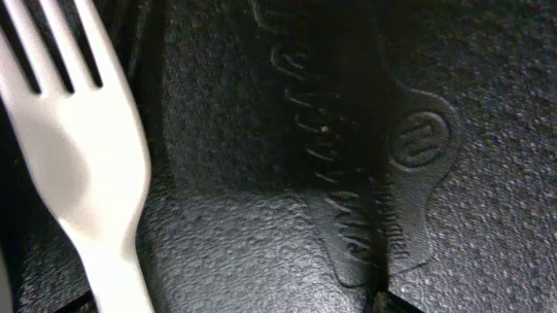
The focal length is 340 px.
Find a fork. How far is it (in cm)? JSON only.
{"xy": [77, 129], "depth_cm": 7.4}
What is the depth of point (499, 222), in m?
0.087
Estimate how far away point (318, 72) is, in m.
0.073
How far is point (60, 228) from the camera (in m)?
0.089
